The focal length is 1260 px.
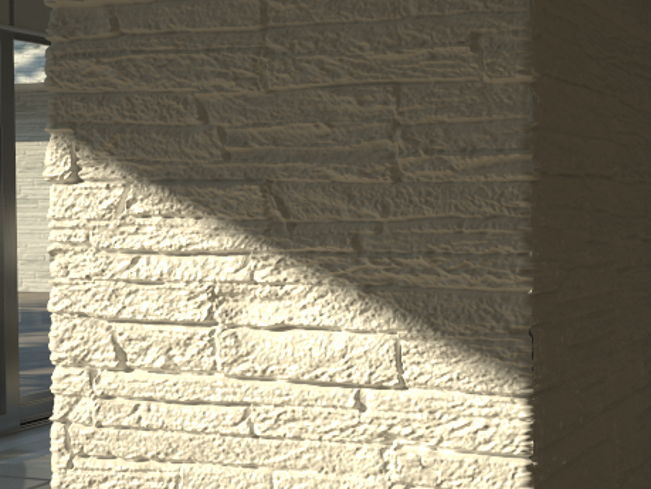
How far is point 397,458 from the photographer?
1.54 meters

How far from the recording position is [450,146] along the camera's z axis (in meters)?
1.50

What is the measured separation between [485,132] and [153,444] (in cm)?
61

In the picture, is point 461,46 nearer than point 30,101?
Yes

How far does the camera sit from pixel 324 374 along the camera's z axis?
1.58 metres

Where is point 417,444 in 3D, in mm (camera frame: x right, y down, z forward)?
(113, 245, 1542)

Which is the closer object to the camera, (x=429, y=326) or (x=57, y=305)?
(x=429, y=326)

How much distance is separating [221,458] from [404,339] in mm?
305

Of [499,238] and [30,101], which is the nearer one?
[499,238]

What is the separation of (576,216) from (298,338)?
1.29 feet

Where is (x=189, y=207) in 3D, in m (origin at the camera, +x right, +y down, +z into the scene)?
(-0.17, -0.05, 1.66)

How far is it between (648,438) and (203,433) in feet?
2.52

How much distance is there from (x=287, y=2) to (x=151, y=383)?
1.74ft

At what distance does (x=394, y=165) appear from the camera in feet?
5.03

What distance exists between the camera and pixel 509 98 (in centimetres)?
147

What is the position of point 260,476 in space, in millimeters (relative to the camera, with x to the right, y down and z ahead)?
(-82, 298, 1634)

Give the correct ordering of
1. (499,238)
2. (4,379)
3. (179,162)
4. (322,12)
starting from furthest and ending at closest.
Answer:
(4,379)
(179,162)
(322,12)
(499,238)

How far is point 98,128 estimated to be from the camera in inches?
68.1

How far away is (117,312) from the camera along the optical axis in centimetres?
172

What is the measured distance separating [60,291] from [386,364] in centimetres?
49

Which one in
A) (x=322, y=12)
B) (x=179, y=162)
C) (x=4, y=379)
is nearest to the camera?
(x=322, y=12)

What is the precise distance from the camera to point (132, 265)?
171 cm

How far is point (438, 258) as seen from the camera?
1.51m
